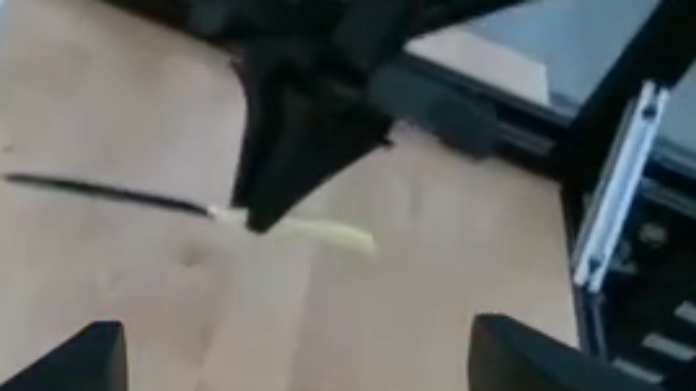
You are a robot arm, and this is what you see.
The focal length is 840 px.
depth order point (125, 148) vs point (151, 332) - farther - Point (125, 148).
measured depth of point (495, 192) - 0.66 m.
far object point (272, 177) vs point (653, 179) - Point (653, 179).
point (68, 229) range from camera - 0.47 m.
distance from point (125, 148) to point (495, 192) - 0.29 m.
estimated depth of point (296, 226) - 0.54 m.
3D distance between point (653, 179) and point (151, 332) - 0.46 m.
